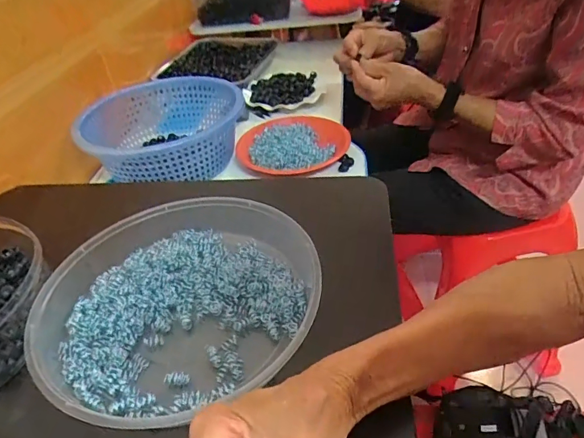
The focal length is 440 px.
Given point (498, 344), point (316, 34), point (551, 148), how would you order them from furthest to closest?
point (316, 34) > point (551, 148) > point (498, 344)

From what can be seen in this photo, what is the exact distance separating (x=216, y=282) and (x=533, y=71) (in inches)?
22.48

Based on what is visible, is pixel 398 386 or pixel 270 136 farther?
pixel 270 136

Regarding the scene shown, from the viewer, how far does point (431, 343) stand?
0.291 metres

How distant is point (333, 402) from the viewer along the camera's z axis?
23.3 cm

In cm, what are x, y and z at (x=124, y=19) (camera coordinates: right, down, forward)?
(-55.9, -67.0, 146.9)

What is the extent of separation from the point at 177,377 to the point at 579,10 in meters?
0.588

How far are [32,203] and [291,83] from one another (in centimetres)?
61.7

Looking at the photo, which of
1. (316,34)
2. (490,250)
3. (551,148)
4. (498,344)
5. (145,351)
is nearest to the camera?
(498,344)

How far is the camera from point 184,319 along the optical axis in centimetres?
37.2

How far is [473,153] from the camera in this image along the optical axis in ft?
2.524

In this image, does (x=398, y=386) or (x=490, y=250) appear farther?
(x=490, y=250)

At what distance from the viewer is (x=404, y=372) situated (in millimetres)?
279

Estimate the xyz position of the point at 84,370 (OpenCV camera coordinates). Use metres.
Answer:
(-0.159, 0.116, 0.337)

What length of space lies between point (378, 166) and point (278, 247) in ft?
2.375

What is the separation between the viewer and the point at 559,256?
338 millimetres

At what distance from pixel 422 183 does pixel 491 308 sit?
0.528 metres

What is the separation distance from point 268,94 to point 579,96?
579mm

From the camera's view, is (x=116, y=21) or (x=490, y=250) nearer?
(x=490, y=250)

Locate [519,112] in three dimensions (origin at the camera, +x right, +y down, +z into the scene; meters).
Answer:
(0.335, -0.157, 0.646)

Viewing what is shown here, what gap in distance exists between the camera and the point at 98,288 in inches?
15.99

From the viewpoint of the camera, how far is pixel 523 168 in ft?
2.354

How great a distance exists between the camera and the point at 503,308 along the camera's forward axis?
0.310 m
